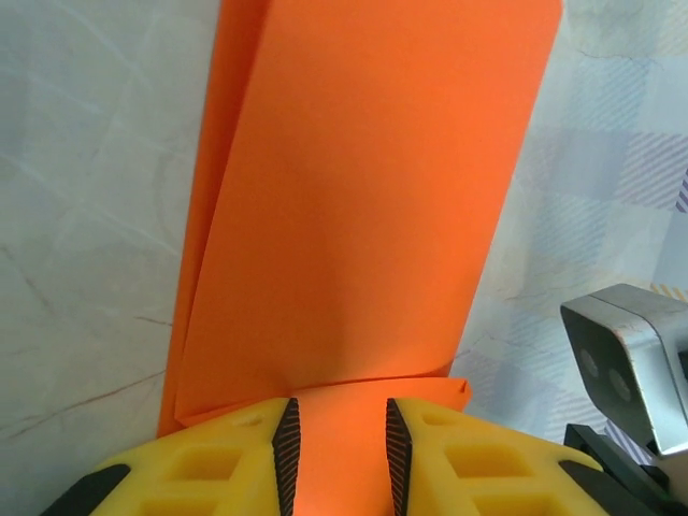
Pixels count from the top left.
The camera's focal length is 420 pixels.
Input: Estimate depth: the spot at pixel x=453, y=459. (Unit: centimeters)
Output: 6.8 cm
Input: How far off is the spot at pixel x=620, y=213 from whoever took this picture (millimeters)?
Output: 273 mm
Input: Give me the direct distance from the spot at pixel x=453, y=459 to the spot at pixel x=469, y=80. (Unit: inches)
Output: 3.3 in
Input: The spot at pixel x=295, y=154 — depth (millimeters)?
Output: 74 mm
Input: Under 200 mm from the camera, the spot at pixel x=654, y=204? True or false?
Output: false
